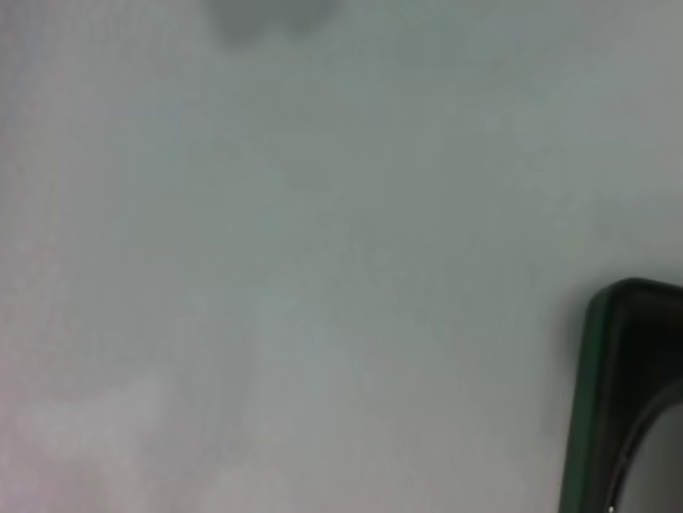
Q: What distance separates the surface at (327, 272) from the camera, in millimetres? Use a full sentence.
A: From the viewpoint of this photo, the surface at (327, 272) is 251 millimetres away.
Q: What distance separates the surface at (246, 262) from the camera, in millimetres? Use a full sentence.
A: The range from the camera to the surface at (246, 262) is 249 millimetres.
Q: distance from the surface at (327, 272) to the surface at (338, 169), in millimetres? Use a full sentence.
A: The distance of the surface at (327, 272) from the surface at (338, 169) is about 28 millimetres.
